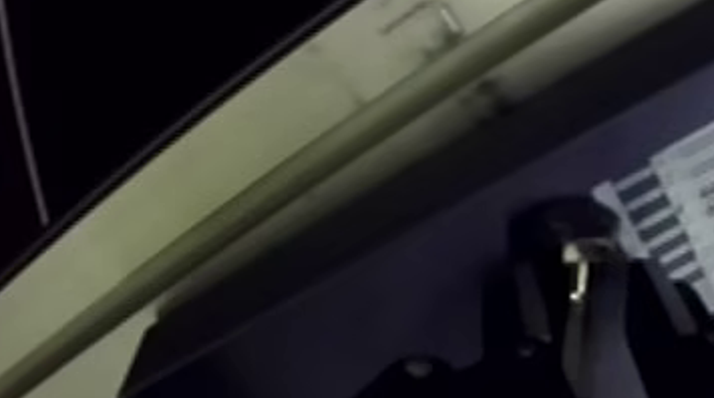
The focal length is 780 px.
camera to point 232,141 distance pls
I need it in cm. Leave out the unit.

17.5

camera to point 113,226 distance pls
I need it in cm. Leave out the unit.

18.8

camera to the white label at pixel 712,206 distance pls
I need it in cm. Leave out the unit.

16.8

